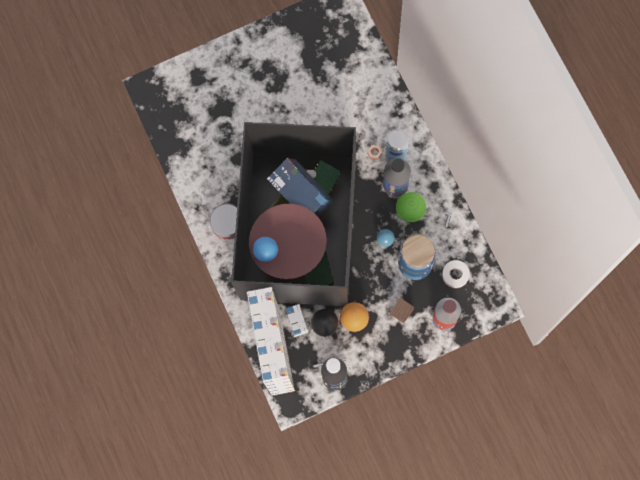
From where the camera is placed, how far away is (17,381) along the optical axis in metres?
3.754

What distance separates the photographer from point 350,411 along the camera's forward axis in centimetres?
370.0

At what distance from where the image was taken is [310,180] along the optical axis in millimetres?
2774

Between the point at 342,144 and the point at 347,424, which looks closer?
the point at 342,144

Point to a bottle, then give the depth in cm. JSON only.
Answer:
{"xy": [396, 177], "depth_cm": 279.0}

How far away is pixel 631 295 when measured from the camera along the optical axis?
12.336 ft

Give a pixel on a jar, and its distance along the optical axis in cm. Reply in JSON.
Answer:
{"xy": [416, 257], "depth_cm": 273.6}

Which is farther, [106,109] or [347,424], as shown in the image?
[106,109]

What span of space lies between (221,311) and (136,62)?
0.908 meters

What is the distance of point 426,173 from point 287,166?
37.8 centimetres

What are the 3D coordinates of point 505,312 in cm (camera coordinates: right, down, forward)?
(44.5, 17.4, 284.1)

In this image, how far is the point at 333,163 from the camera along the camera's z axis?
2.939 meters

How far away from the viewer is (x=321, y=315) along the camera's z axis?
2.788 m

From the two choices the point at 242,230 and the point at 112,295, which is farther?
the point at 112,295

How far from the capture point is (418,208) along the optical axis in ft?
9.326

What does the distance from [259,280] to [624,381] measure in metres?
1.415

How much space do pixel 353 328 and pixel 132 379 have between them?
1.186 m

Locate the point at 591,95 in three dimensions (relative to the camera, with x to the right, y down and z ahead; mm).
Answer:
(900, -479, 3922)

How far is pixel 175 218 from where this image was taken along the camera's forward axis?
152.15 inches
